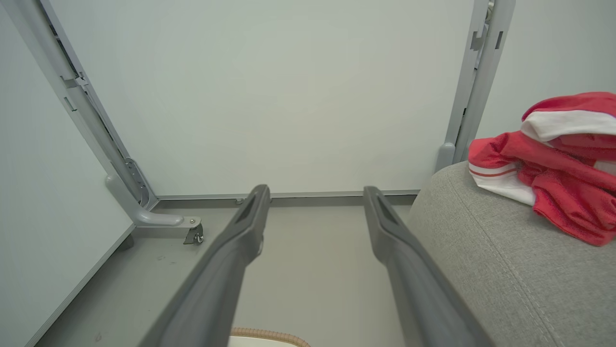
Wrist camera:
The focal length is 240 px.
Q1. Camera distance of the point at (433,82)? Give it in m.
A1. 0.553 m

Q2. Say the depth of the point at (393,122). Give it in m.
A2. 0.615 m

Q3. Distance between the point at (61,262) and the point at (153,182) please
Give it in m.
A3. 0.337 m

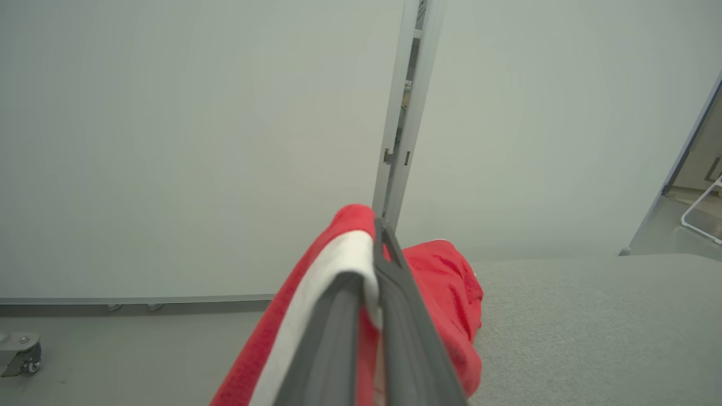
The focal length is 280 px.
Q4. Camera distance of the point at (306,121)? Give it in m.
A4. 0.593 m

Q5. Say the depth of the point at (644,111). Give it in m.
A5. 0.771 m

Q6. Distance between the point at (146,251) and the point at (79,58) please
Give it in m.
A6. 0.403 m

